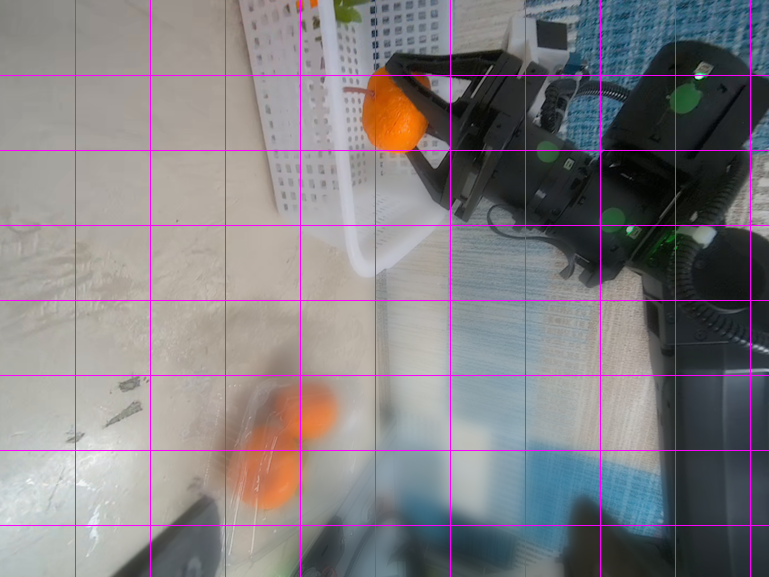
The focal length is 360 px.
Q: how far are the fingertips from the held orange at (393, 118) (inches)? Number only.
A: 10.4
